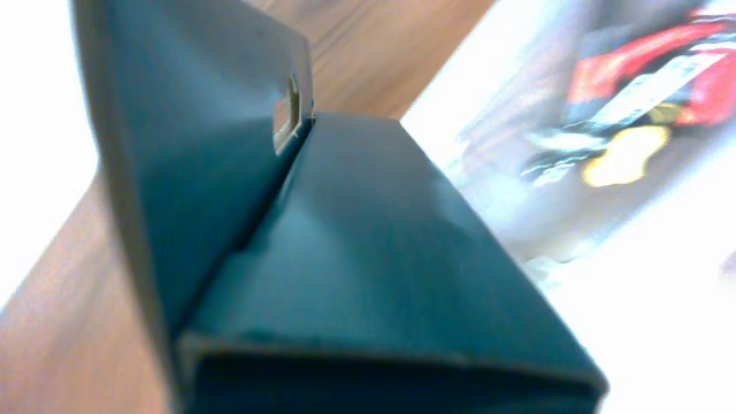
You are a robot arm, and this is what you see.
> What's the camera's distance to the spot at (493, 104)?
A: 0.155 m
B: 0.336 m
B
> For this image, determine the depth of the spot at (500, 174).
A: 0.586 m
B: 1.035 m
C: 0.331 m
C
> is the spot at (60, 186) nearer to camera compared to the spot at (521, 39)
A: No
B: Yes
A
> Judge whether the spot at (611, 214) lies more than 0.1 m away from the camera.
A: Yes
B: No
A
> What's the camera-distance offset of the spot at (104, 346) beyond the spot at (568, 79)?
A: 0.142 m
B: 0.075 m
A
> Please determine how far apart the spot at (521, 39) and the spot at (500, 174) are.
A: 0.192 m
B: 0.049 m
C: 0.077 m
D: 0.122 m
D
